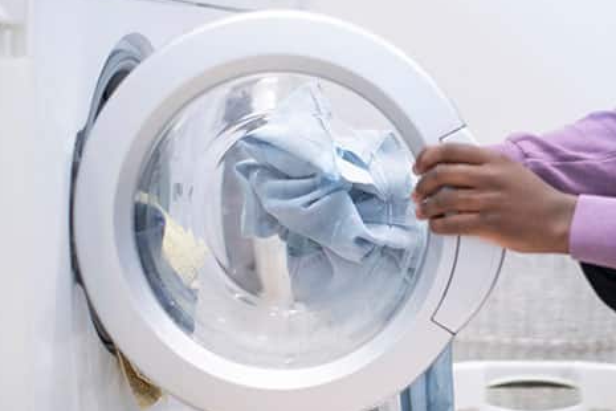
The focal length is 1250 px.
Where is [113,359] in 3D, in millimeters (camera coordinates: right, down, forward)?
(-217, 173, 1447)

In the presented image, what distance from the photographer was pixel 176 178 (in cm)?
143

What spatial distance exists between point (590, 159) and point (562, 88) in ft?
1.99

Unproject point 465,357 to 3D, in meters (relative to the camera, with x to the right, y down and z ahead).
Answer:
(0.26, 0.25, 2.10)

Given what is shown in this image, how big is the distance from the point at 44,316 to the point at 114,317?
8cm

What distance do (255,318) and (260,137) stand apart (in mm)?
218

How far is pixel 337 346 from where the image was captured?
4.54 feet

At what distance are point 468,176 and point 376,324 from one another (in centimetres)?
24

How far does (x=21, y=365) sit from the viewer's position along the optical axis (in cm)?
120

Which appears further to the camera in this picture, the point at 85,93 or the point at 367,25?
the point at 367,25

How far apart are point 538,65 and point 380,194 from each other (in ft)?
2.49

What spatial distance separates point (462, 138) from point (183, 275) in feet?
1.23

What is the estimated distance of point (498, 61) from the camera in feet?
6.81

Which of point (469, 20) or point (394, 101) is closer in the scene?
point (394, 101)

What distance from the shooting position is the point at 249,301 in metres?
1.48

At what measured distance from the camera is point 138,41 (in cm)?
148

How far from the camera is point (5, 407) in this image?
1173 mm

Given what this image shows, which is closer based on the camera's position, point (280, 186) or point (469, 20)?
point (280, 186)

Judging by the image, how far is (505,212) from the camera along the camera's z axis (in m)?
1.20

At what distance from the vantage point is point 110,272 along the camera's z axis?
4.32 ft

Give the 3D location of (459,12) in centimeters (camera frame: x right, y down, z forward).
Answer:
(25, -32, 208)
